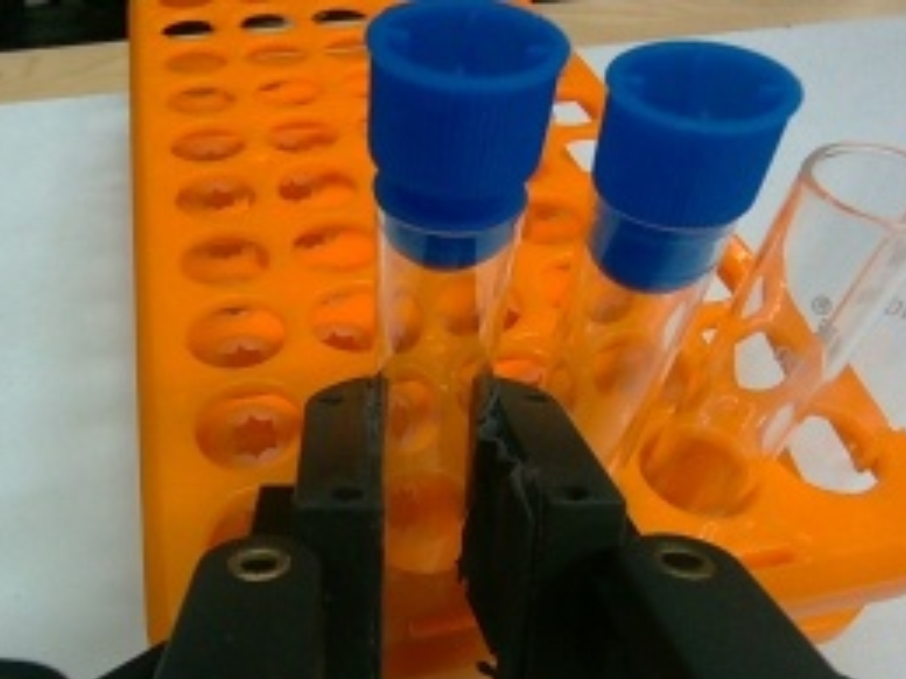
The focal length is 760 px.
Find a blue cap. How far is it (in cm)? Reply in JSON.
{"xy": [470, 57], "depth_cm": 5.6}
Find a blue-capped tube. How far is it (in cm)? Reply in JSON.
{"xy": [701, 96], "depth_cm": 5.8}
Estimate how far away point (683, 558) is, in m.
0.073
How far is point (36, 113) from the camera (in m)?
0.287
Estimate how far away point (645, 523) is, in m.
0.102
